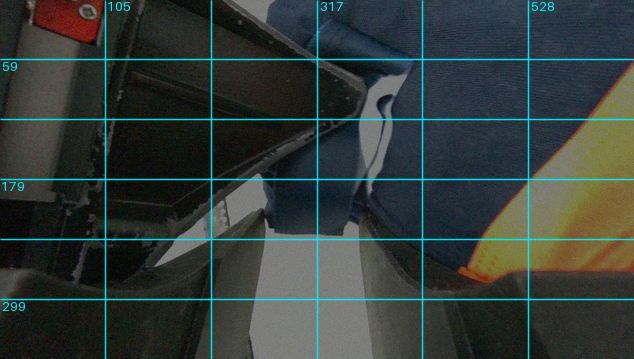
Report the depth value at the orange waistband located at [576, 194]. 0.071 metres
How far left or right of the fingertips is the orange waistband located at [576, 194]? right 0.062 metres
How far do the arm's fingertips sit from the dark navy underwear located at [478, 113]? 0.087 metres
